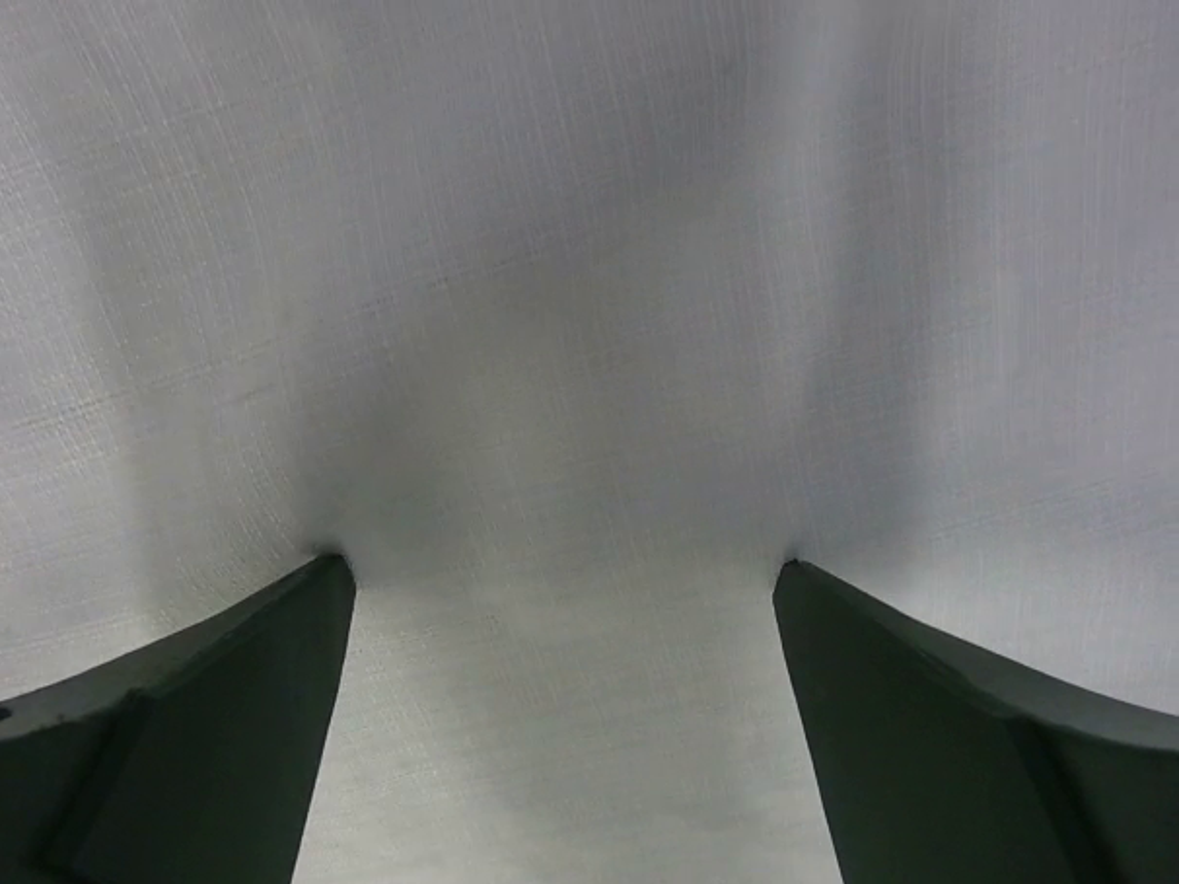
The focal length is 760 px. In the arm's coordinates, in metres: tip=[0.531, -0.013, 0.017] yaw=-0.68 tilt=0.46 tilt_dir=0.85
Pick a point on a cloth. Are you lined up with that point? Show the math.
Cloth: at (576, 312)
Going straight down, the gripper lands at: (555, 564)
Offset right in the picture ~ 0.005 m
Offset up in the picture ~ 0.050 m
Picture right, in the arm's axes = (cos(yaw), sin(yaw)) = (cos(-0.68), sin(-0.68)) = (0.778, -0.629)
Picture up, in the arm's axes = (-sin(yaw), cos(yaw)) = (0.629, 0.778)
Move = offset right * picture right + offset up * picture up = 0.005 * (0.778, -0.629) + 0.050 * (0.629, 0.778) = (0.035, 0.036) m
New position = tip + move = (0.531, -0.013) + (0.035, 0.036) = (0.566, 0.023) m
Distance to move = sqrt(0.035**2 + 0.036**2) = 0.050 m
Lined up (within 0.02 m)? 0.050 >= 0.02, so no
